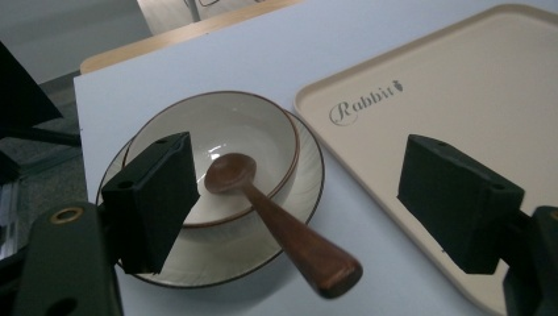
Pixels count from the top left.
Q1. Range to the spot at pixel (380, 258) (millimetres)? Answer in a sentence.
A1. Looking through the camera, the spot at pixel (380, 258) is about 206 mm away.

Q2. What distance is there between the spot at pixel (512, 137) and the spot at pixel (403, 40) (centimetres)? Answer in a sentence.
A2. The 3D distance between the spot at pixel (512, 137) and the spot at pixel (403, 40) comes to 19.7 cm.

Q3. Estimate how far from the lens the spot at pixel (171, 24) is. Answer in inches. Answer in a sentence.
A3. From the viewpoint of this photo, the spot at pixel (171, 24) is 82.7 in away.

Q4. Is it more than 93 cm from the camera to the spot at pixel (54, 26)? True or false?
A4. true

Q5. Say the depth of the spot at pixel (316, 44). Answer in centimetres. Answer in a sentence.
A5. From the lens, the spot at pixel (316, 44) is about 40.3 cm away.

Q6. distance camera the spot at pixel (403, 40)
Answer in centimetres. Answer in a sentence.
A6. The z-distance from the camera to the spot at pixel (403, 40) is 39.0 cm.

